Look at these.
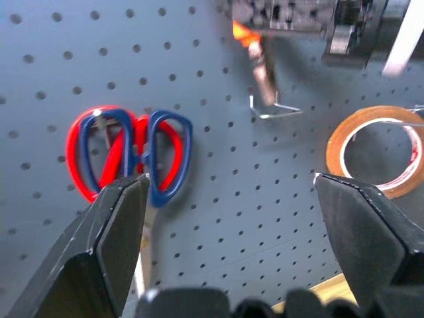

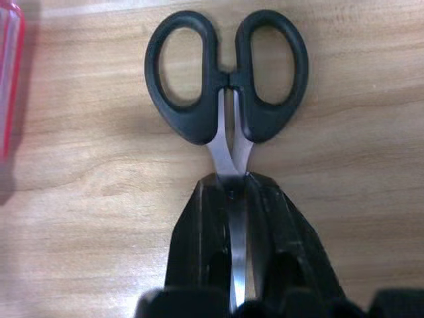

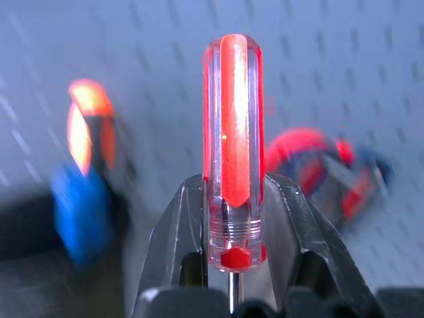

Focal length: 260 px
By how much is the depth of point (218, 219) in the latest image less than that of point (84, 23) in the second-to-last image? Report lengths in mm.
22 mm
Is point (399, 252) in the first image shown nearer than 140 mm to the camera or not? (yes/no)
Yes
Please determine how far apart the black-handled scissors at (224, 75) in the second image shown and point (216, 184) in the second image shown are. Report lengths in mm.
Approx. 44 mm
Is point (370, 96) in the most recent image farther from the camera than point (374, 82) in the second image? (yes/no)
Yes
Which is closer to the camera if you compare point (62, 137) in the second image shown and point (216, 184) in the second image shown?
Point (216, 184) in the second image shown
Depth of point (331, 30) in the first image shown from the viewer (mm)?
Approx. 152 mm
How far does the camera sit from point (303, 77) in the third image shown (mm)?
Approx. 181 mm
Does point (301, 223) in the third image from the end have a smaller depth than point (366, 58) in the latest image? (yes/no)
No
